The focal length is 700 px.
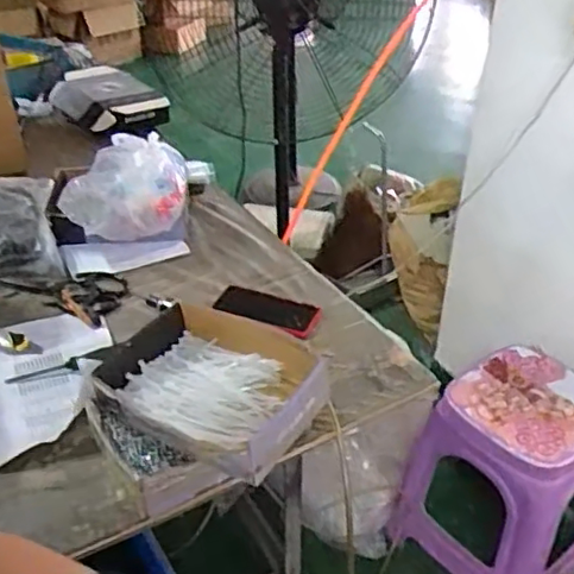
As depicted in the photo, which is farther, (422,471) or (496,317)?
(496,317)

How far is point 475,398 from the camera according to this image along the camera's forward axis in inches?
55.22

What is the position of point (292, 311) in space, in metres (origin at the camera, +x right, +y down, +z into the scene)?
(0.010, 0.041, 1.142)

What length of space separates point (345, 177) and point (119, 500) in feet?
6.569

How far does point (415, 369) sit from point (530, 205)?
0.760 metres

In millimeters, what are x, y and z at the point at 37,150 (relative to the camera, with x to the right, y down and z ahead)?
(-548, -300, 1559)

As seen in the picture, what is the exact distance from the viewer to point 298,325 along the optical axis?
1127 millimetres

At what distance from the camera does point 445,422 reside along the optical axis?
141.0 cm

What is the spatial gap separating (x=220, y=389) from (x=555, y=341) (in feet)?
3.748

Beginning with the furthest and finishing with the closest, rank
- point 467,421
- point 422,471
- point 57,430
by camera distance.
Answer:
point 422,471 > point 467,421 > point 57,430

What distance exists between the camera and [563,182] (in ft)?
4.979

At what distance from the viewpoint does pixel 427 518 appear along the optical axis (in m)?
1.576

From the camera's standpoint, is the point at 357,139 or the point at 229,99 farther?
the point at 357,139

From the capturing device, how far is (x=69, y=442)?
899 millimetres

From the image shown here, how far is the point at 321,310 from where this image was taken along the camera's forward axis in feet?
3.672

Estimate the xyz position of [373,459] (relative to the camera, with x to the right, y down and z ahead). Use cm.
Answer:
(19.9, 39.5, 160.2)

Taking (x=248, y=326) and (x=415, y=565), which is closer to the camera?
(x=248, y=326)

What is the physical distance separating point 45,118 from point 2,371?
0.839 m

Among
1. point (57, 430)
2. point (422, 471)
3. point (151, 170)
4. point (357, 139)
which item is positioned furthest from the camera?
point (357, 139)

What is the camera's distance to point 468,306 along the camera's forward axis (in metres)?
1.864

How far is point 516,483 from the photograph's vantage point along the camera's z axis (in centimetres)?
131.1

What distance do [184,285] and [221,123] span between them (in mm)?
677

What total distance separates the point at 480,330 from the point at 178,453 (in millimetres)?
1223
